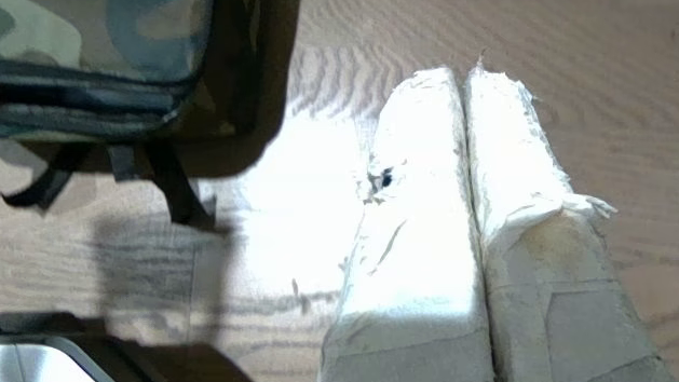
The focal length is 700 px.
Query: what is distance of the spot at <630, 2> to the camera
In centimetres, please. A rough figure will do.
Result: Approximately 69 cm.
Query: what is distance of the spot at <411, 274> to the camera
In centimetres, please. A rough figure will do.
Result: Approximately 8 cm.
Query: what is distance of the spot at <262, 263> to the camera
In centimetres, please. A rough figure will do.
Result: Approximately 70 cm.
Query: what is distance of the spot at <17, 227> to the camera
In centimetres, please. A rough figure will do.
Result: Approximately 73 cm.
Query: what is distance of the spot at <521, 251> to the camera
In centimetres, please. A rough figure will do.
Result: Approximately 9 cm.
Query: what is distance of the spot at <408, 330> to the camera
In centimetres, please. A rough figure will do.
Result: Approximately 8 cm.
